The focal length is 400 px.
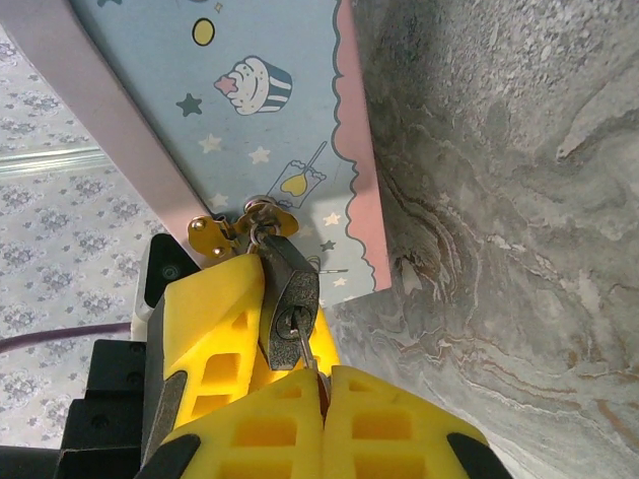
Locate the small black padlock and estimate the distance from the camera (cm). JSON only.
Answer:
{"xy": [289, 295], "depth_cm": 11.2}

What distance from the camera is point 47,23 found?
0.09 m

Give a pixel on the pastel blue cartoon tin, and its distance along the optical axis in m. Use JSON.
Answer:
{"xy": [247, 98], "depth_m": 0.109}

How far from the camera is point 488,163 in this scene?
0.396ft

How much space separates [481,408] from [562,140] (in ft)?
0.34

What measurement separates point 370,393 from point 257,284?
54mm

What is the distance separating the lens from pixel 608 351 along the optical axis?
3.54 inches

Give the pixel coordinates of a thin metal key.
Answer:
(308, 354)

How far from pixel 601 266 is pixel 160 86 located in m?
0.11

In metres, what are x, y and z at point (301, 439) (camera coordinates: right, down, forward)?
(-0.003, 0.032, 0.062)

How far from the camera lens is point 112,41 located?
9.3 centimetres

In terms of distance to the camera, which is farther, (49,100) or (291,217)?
(49,100)

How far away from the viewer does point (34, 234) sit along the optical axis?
0.74 meters

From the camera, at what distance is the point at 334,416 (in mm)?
69

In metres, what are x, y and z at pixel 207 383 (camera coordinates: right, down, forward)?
(-0.033, 0.042, 0.116)

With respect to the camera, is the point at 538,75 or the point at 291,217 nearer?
the point at 538,75

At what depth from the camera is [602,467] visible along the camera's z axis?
97mm

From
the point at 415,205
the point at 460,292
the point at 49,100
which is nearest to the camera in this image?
the point at 460,292

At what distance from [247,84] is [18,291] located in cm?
80.7

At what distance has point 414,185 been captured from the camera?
0.17m
